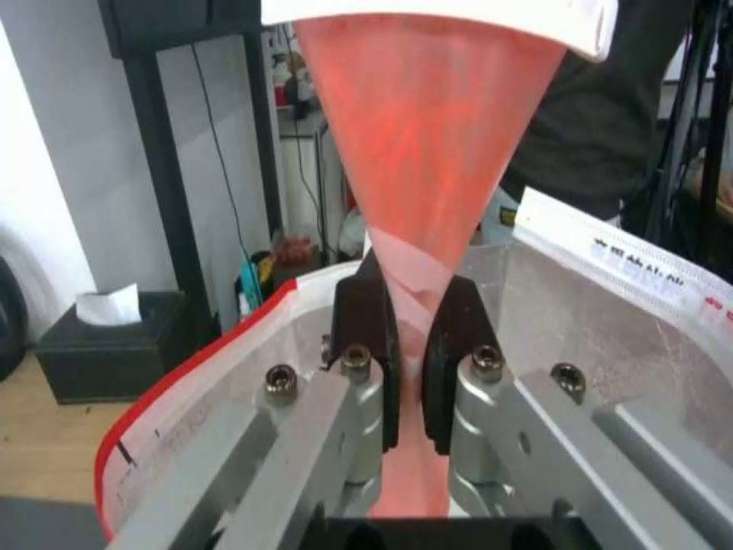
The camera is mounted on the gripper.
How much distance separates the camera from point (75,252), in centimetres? About 65.7 cm from the camera.
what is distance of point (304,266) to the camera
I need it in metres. Point (304,266) sits about 1.214 m away.
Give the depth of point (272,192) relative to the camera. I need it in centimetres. It's 128.1 cm away.
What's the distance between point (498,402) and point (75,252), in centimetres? Best guess: 79.3 cm.
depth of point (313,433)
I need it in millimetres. Close to 71 mm.
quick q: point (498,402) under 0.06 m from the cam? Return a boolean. False
